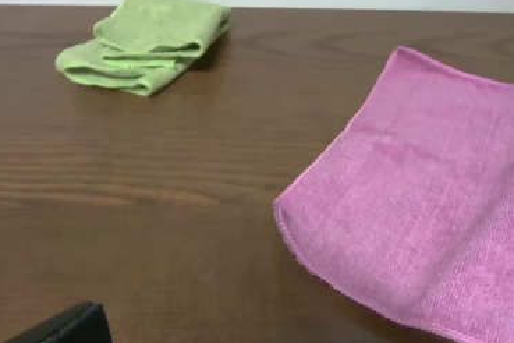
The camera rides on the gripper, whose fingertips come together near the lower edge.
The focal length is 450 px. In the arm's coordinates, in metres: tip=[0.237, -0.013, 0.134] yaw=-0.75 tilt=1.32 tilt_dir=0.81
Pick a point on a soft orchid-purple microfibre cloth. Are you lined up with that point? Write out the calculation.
Soft orchid-purple microfibre cloth: pixel (468, 215)
Spot straight below the gripper: below the image
Error right in the image ≈ 0.119 m
Error up in the image ≈ 0.176 m
Image right, in the arm's axes = (cos(yaw), sin(yaw)) = (cos(-0.75), sin(-0.75)) = (0.732, -0.682)
Image up, in the arm's axes = (-sin(yaw), cos(yaw)) = (0.682, 0.732)
Move = error right × image right + error up × image up = 0.119 × (0.732, -0.682) + 0.176 × (0.682, 0.732) = (0.207, 0.048) m
Target = tip + move = (0.237, -0.013) + (0.207, 0.048) = (0.444, 0.035) m
Length of the move = √(0.207² + 0.048²) = 0.212 m
Lined up (within 0.02 m)? 0.212 ≥ 0.02, so no
